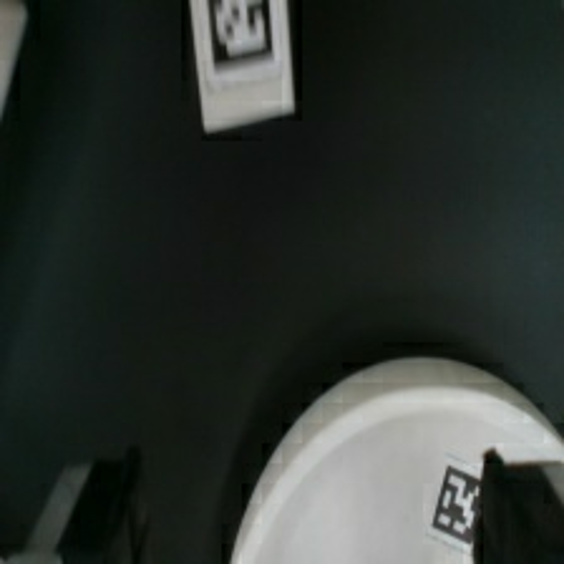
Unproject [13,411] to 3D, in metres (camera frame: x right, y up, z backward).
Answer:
(-0.137, -0.038, -0.200)

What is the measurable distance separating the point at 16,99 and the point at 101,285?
5.8cm

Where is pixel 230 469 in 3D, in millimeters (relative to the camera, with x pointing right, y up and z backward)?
(-28, -54, -198)

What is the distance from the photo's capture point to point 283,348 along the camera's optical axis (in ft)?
0.61

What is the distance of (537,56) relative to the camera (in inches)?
6.32

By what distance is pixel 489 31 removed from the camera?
0.525 feet

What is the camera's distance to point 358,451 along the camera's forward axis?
0.19 m

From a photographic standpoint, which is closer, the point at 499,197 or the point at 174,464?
the point at 499,197

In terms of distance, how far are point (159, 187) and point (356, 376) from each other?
0.10m

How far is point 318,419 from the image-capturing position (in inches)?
7.11

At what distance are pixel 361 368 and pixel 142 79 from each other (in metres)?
0.12

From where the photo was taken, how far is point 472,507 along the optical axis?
0.621 ft

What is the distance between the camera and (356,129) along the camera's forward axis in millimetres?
169

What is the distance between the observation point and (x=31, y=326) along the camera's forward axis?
0.19m

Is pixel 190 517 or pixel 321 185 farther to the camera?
pixel 190 517

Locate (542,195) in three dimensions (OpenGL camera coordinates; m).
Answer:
(0.109, 0.020, -0.169)

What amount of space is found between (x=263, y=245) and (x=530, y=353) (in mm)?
123

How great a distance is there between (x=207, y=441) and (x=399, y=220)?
10.9 centimetres

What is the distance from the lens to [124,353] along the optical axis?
19.1 cm

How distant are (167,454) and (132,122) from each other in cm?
9.2

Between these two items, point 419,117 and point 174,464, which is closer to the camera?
point 419,117
